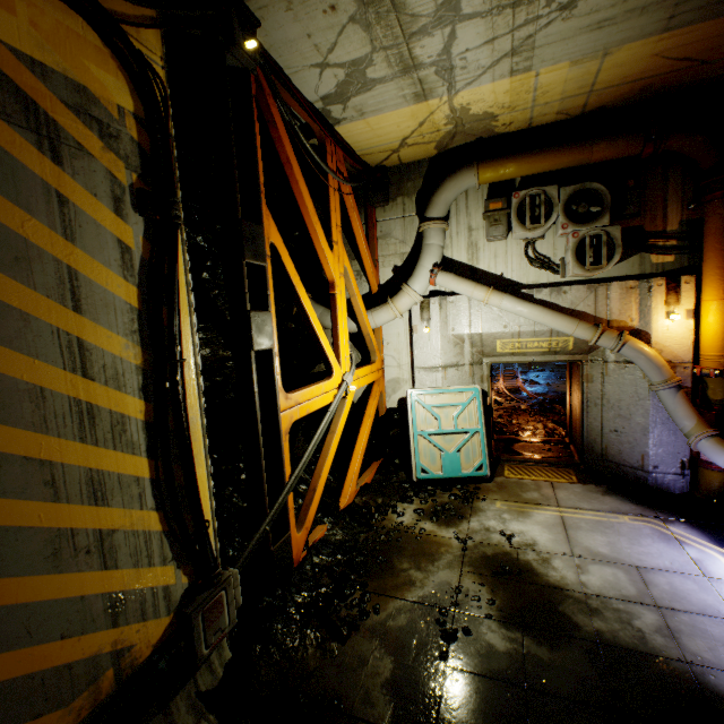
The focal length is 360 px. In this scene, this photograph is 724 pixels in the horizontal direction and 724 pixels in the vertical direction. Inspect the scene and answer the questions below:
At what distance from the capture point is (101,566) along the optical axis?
104 inches

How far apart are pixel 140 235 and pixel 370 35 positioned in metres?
3.97

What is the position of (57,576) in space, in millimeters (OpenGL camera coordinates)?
(-2013, -1416, -2391)

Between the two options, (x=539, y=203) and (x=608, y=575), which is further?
(x=539, y=203)

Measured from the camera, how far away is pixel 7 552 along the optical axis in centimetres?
215

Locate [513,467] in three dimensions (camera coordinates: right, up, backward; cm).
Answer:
(347, -243, -832)

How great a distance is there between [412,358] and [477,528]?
405cm

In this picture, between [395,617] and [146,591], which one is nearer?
[146,591]

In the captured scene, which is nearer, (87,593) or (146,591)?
(87,593)

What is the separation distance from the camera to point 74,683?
8.10ft

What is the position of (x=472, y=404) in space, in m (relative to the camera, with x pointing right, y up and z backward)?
(2.42, -0.93, -7.93)

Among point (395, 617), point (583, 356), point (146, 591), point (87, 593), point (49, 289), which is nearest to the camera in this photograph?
point (49, 289)

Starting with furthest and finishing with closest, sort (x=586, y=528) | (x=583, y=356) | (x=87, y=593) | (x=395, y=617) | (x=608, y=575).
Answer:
1. (x=583, y=356)
2. (x=586, y=528)
3. (x=608, y=575)
4. (x=395, y=617)
5. (x=87, y=593)

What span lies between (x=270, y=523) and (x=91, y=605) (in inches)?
81.1

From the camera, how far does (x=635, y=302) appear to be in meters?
6.85

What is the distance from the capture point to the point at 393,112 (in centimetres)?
628

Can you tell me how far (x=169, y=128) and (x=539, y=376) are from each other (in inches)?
781

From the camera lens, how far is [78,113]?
8.45ft

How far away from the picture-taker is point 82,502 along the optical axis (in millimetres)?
2539

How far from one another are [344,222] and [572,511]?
7.80 metres

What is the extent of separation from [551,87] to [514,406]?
9.81 metres

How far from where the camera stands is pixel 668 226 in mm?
6777

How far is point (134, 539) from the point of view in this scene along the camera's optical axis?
289 centimetres
